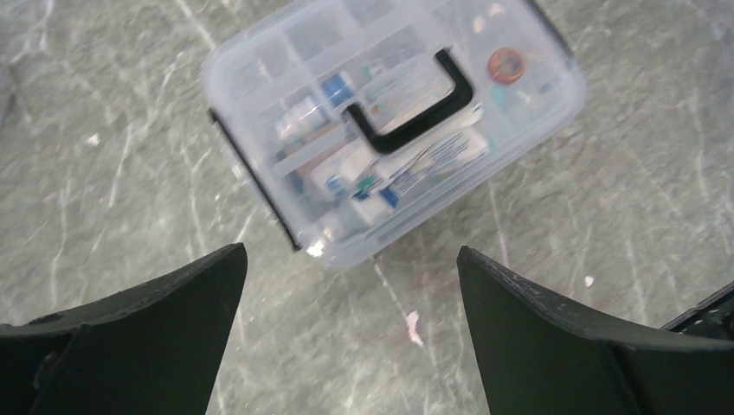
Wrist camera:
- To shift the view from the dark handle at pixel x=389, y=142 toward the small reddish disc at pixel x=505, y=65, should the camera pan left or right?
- Right.
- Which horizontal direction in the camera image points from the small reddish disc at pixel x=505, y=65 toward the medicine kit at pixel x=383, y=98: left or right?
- Left.
